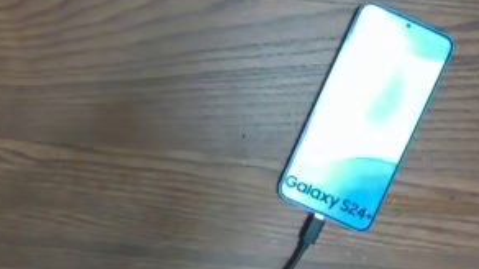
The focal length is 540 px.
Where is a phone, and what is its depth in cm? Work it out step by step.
Pixel: (389, 64)
Edges: (320, 214), (410, 18)
Size in the image = √((410 - 320)² + (214 - 18)²) = 216 px
True size ≈ 15.7 cm
Depth = focal length · true size / size in the image = 540 · 15.7 / 216 = 39.2 cm
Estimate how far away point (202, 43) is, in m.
0.397
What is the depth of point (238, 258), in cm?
40.6
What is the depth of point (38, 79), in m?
0.398
